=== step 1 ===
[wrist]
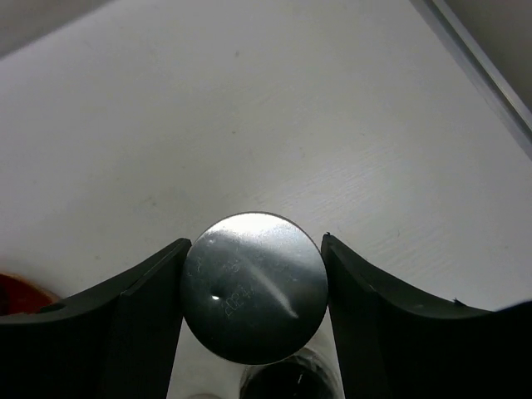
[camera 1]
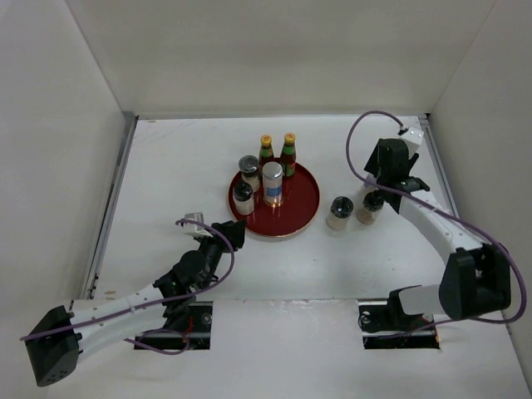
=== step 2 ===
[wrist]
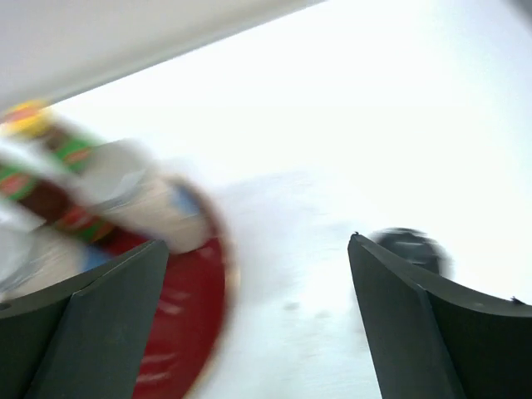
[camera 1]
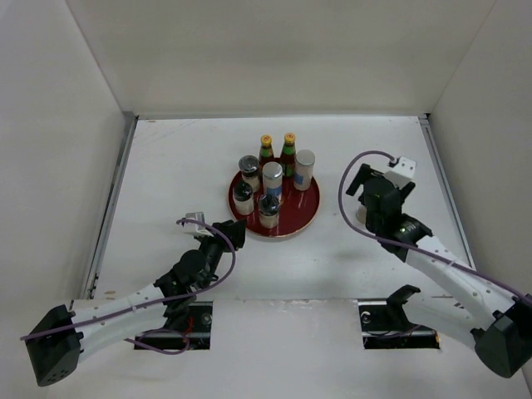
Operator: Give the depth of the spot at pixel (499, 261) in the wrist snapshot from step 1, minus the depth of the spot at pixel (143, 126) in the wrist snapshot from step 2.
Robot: -21 centimeters
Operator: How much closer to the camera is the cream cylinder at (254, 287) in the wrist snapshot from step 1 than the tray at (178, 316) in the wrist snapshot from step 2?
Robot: 24 centimeters
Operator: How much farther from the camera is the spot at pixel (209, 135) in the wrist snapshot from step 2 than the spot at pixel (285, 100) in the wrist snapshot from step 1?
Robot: 13 centimeters
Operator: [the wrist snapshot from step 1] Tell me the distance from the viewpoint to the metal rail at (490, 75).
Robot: 31 centimeters
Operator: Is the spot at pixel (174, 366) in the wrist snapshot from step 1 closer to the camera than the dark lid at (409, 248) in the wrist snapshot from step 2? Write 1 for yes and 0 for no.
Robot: 0
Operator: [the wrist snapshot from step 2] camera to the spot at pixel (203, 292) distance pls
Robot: 36 centimeters
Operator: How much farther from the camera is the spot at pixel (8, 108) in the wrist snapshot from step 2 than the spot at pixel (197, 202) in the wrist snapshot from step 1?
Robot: 29 centimeters
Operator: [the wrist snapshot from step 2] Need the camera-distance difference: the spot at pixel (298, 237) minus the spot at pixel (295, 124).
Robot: -6 centimeters
